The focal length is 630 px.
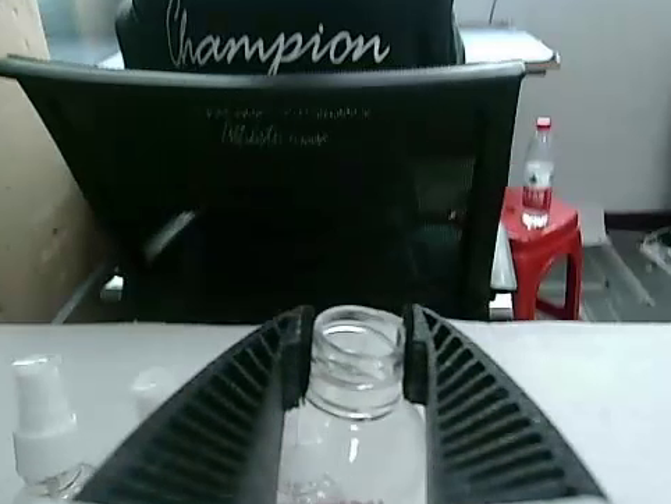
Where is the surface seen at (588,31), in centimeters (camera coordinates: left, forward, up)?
(-70.7, 172.3, 61.8)

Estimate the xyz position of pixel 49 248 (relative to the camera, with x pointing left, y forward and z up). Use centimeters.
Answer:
(54.1, 123.3, 0.7)

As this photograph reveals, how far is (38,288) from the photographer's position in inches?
47.22

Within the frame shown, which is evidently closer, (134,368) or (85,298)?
(134,368)

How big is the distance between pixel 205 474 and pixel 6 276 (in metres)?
1.156

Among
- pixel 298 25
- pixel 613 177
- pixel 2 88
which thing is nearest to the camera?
pixel 298 25

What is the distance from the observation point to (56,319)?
125.2cm

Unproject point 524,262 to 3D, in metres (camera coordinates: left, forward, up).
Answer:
(-0.370, 1.212, -0.021)

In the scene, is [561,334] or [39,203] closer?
[561,334]

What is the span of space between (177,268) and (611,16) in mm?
1535

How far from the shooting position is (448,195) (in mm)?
585

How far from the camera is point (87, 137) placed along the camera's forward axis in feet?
1.938

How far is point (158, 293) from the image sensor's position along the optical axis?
27.68 inches

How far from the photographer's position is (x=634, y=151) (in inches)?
72.42

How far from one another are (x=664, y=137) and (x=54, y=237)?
164.9cm

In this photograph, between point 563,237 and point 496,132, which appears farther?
point 563,237

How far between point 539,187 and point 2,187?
0.976 meters

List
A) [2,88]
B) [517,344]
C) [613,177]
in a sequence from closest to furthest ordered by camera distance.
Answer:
[517,344] → [2,88] → [613,177]

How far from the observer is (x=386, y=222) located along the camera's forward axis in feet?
2.047

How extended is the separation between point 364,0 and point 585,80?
1335 millimetres

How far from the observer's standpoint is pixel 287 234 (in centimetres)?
64.9

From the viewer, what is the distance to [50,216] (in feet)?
4.069
